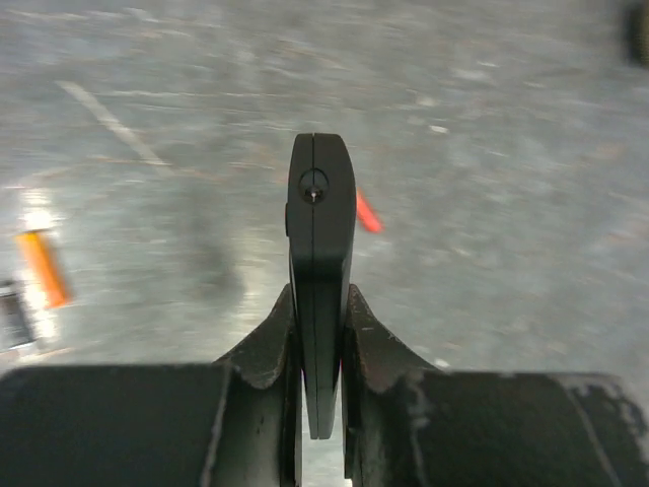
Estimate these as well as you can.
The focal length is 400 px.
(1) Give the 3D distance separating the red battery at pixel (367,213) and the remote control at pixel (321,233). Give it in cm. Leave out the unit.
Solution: 22.1
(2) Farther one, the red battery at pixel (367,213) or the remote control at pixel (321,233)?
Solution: red battery
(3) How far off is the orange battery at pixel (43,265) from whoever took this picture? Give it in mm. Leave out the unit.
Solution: 214
